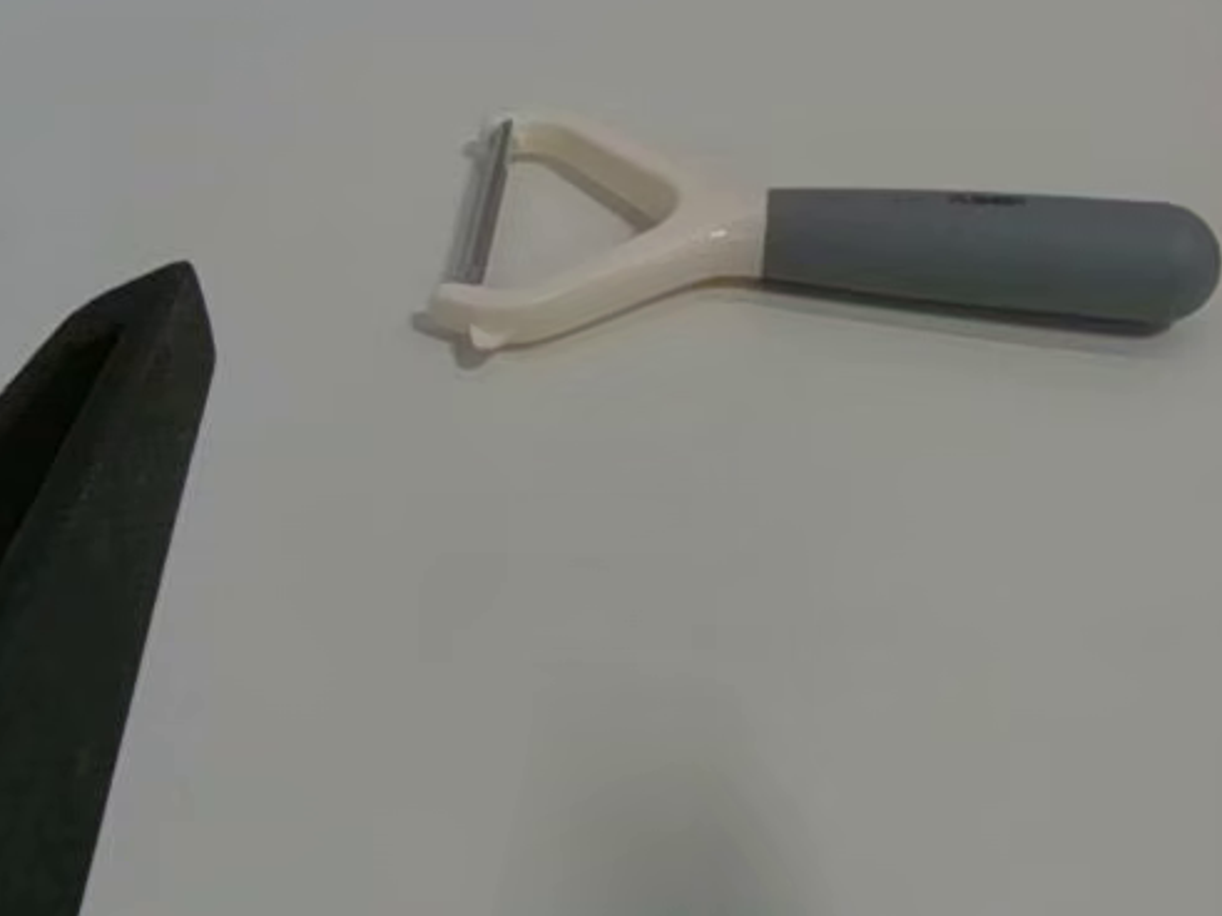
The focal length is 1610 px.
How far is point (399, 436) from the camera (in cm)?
26.2
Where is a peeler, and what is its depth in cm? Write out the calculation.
Pixel: (1083, 260)
Opposite edges: (455, 234), (1179, 207)
Apparent size = √((1179 − 455)² + (234 − 207)²) = 725 px
True size ≈ 13.4 cm
Distance from the camera = focal length × true size ÷ apparent size = 1610 × 13.4 ÷ 725 = 29.8 cm
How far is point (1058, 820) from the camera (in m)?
0.22
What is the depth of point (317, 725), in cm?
21.8
